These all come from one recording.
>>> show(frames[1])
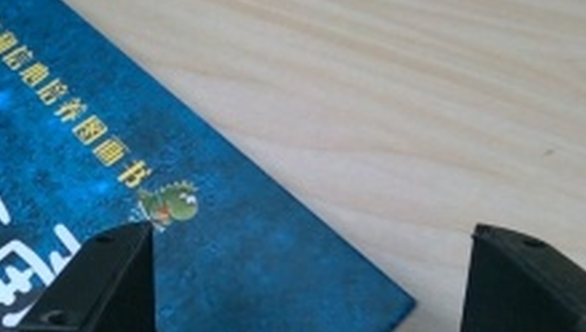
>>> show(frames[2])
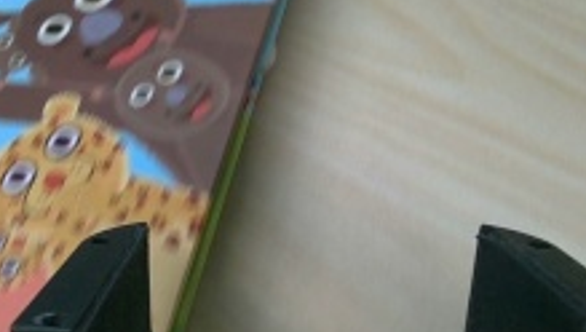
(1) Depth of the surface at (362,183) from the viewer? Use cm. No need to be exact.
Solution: about 16 centimetres
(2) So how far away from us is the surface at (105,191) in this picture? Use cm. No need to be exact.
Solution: about 13 centimetres
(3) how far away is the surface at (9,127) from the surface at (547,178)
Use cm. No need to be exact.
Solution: about 14 centimetres
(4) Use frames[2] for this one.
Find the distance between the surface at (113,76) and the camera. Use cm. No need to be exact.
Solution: about 17 centimetres
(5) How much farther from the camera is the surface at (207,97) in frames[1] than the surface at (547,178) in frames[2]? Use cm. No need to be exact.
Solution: 4 centimetres
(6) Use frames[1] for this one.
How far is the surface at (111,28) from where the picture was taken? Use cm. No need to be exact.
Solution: about 22 centimetres
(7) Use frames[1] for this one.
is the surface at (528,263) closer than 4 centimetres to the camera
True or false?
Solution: false
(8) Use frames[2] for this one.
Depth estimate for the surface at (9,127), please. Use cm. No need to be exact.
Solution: about 15 centimetres
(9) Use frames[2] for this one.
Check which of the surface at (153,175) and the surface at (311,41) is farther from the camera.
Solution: the surface at (311,41)
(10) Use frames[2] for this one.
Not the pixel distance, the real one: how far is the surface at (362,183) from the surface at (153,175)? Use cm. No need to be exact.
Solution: about 6 centimetres
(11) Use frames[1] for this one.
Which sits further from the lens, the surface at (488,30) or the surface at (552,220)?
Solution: the surface at (488,30)
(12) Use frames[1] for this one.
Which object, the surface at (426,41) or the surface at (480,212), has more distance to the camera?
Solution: the surface at (426,41)
